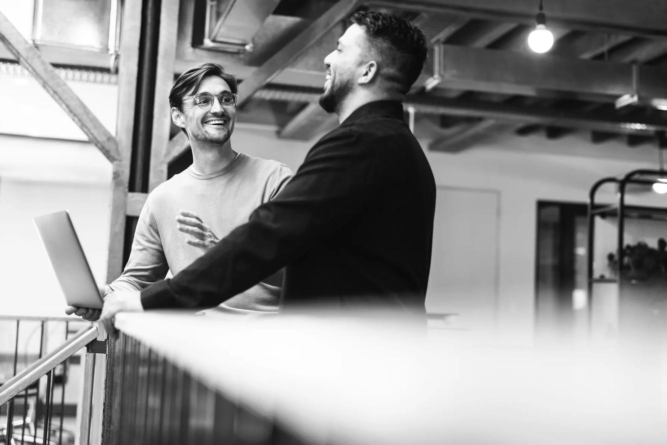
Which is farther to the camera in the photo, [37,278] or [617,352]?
[37,278]

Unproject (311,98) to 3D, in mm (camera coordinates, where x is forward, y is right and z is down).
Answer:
(5945, -181, -999)

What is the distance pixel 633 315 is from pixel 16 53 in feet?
16.0

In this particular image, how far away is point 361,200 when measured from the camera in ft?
4.35

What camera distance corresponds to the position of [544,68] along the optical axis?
16.2 feet

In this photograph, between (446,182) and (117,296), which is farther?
(446,182)

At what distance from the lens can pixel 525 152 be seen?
28.3 feet

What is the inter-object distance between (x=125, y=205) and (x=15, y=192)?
4904 millimetres

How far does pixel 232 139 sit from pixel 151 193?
5.95 metres

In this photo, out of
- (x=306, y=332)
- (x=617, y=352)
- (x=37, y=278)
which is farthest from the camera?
(x=37, y=278)

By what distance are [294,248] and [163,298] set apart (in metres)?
0.26

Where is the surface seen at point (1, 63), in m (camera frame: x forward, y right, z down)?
(5.27, -2.37, -1.13)

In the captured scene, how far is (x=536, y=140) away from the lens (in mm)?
8461

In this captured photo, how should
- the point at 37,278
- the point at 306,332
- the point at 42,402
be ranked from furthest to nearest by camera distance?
the point at 37,278
the point at 42,402
the point at 306,332

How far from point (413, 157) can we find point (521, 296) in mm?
7385

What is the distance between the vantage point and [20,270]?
779 cm

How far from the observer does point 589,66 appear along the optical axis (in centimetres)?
504

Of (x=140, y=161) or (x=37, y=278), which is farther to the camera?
(x=37, y=278)

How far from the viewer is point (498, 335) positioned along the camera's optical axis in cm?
795

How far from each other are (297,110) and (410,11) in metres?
2.85

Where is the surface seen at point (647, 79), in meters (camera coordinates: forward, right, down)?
(5.12, 2.18, -0.99)

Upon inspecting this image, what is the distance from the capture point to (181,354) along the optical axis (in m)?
0.98

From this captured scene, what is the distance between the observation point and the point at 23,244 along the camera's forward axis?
782cm
